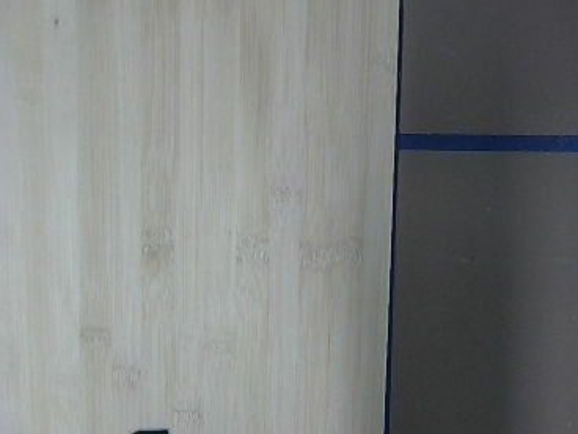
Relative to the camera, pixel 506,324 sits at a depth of 45.6cm.
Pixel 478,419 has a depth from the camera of 46.8cm.
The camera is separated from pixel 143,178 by 44.1cm.
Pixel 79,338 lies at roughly 46.1cm from the camera.
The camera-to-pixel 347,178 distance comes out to 43.5cm.
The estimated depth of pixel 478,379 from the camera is 46.3cm.
